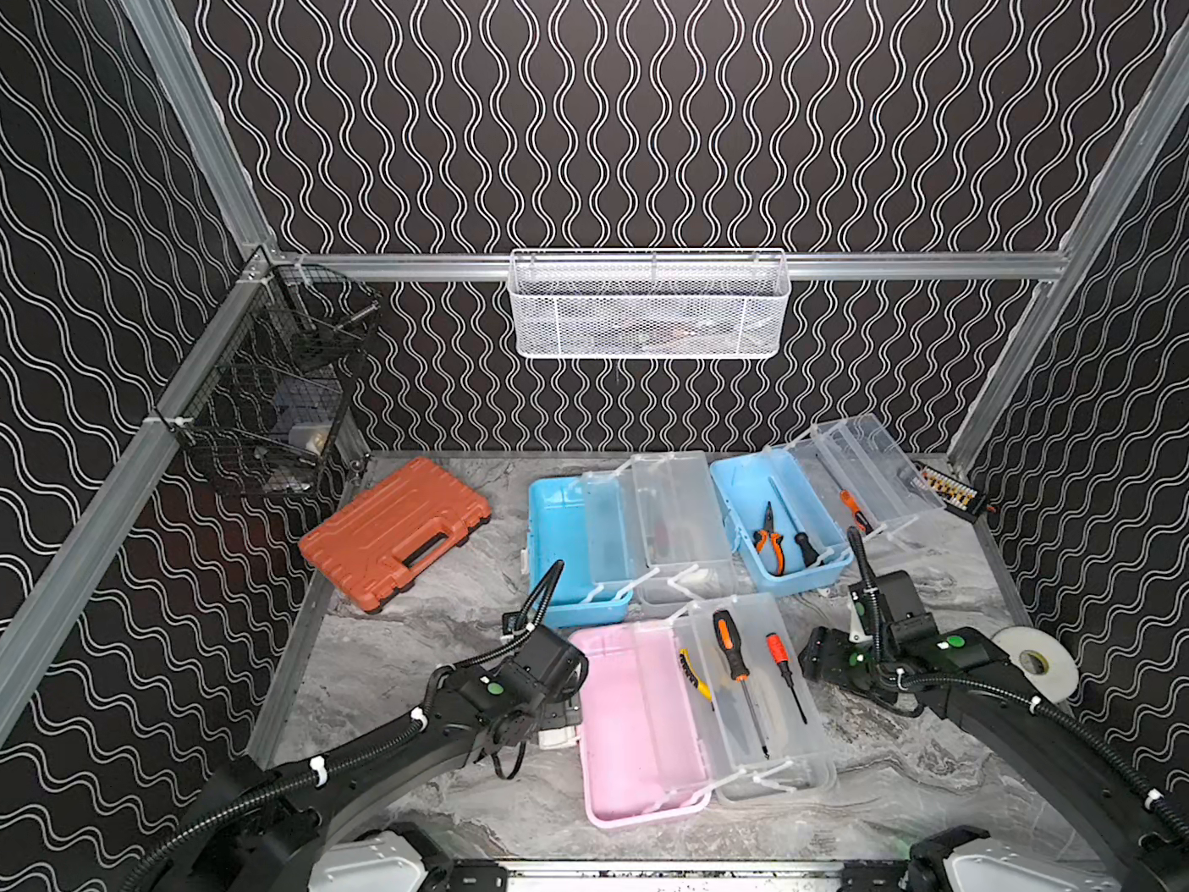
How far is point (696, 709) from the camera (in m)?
0.85
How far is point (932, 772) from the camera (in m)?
0.86
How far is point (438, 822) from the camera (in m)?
0.82
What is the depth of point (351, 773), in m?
0.47
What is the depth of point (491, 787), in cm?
84.2
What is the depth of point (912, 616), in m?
0.65
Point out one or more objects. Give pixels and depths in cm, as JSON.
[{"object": "orange handled pliers", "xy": [770, 532], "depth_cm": 109.5}, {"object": "red plastic tool case", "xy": [375, 547], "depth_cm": 102.8}, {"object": "black handled screwdriver", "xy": [809, 554], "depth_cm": 104.1}, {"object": "black wire basket", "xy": [274, 397], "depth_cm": 91.9}, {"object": "screwdriver bit holder box", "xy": [960, 496], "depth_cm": 113.7}, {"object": "orange screwdriver in tray", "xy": [849, 500], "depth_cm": 103.5}]
